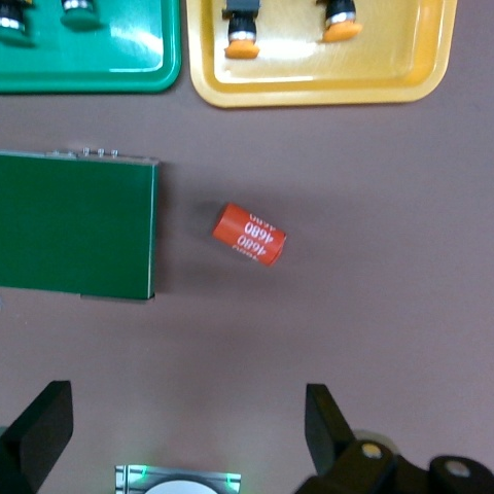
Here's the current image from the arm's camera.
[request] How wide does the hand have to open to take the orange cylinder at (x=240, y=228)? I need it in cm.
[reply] 4.5 cm
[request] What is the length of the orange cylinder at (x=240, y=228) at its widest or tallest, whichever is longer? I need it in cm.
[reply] I make the orange cylinder at (x=240, y=228) about 8.2 cm.
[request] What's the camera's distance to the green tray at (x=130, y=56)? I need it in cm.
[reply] 43.2 cm.
